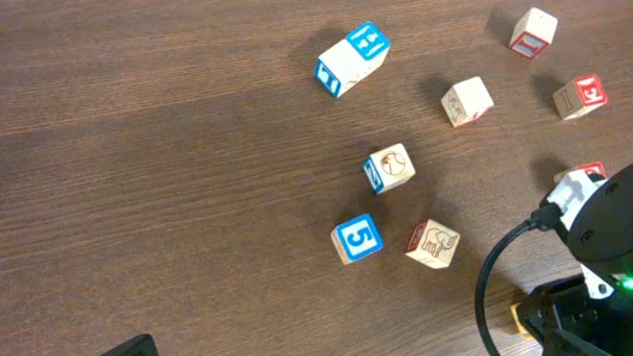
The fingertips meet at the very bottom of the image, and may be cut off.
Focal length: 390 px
Prompt: How far is the brown drawing from me, looking through this camera?
Response: 31.7cm

Prompt: To get my fingers lined up with the brown drawing, which way and how far do I move sideways?
Response: 6.4cm right

